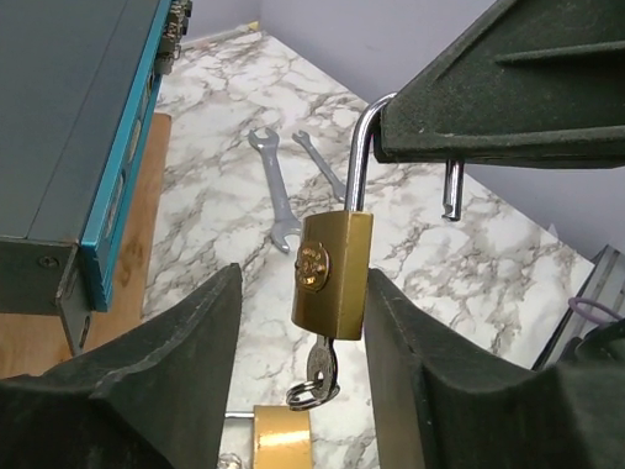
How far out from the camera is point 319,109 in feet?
2.584

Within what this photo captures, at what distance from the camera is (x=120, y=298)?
47.7 cm

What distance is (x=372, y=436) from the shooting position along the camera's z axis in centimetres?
45.6

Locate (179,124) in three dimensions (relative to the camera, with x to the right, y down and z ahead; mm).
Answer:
(-189, -157, 685)

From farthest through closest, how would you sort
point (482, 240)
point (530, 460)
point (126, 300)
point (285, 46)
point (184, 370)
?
point (285, 46), point (482, 240), point (126, 300), point (184, 370), point (530, 460)

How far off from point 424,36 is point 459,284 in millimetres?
397

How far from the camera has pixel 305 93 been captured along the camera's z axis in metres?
0.808

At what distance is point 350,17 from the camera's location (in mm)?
813

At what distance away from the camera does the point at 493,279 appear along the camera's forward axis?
624 mm

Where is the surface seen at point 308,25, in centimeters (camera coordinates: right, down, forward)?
(-0.7, -38.6, 87.8)

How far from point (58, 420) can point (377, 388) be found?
7.8cm

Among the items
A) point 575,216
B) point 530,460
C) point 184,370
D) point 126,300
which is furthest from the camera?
point 575,216

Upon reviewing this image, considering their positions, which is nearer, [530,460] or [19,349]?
[530,460]

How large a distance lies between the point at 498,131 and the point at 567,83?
2.2 cm

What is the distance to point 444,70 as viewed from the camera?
119 mm

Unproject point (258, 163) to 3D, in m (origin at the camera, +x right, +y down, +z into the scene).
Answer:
(-0.075, -0.098, 0.667)

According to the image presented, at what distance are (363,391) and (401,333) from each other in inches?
16.31

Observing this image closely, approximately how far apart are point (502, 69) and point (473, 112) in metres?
0.014

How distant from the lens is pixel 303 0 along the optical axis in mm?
859

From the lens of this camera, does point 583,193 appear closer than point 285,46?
Yes

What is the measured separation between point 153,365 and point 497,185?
0.775m

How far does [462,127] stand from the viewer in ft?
0.391

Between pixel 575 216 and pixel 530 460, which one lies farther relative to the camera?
pixel 575 216
